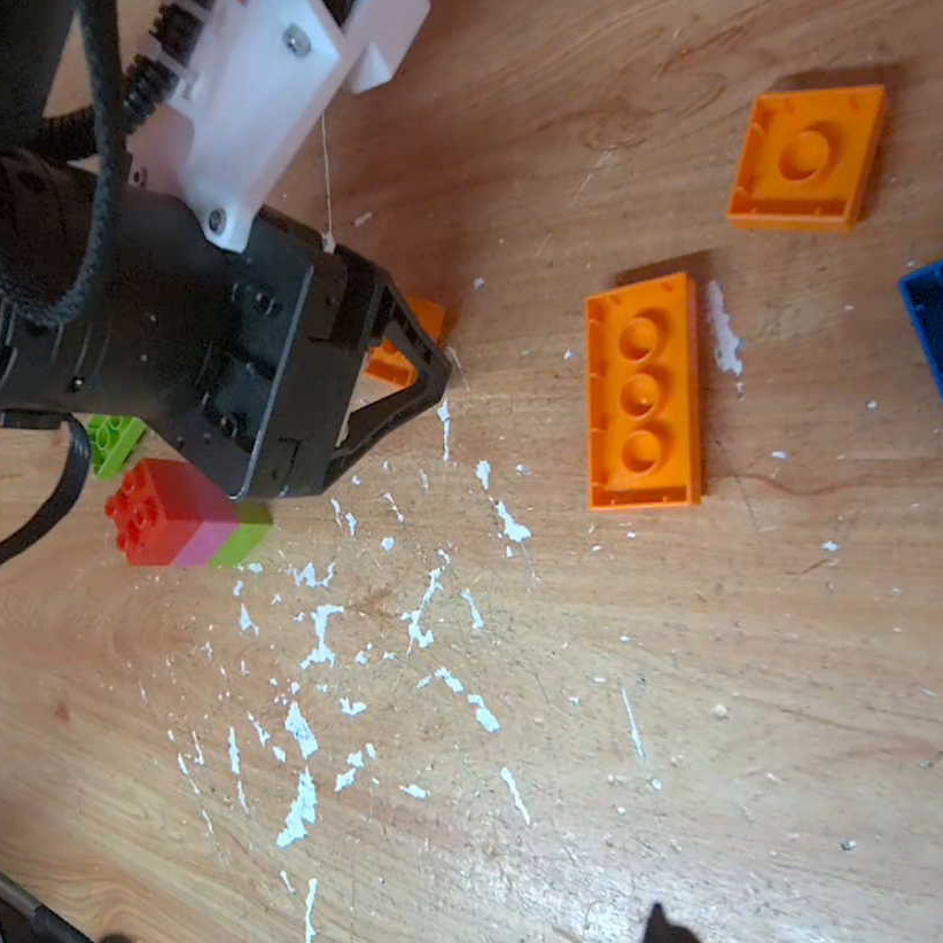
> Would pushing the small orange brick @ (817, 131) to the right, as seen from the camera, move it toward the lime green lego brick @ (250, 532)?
no
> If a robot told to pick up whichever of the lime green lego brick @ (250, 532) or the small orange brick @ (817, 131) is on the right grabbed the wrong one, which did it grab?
the lime green lego brick
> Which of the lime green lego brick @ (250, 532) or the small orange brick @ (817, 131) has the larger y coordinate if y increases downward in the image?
the lime green lego brick
